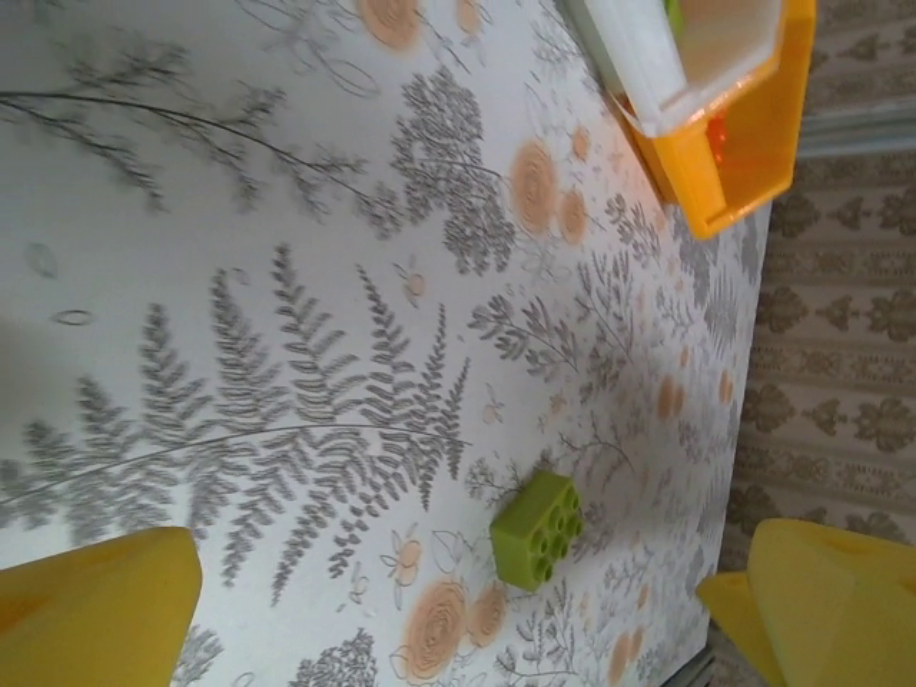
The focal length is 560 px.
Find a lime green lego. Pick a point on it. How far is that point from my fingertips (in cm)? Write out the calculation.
Where the fingertips would meet: pixel (473, 548), depth ≈ 9.4 cm
Lime green lego: pixel (533, 533), depth ≈ 24.5 cm
Ahead = object depth - fingertip depth = 24.5 - 9.4 = 15.1 cm
Right of the fingertips ≈ 2.9 cm
Down from the fingertips ≈ 4.9 cm
Straight-line distance = √(ahead² + right² + down²) = √(15.1² + 2.9² + 4.9²) = 16.1 cm
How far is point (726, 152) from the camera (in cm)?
38.8
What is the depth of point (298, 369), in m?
0.160
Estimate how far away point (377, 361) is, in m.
0.185
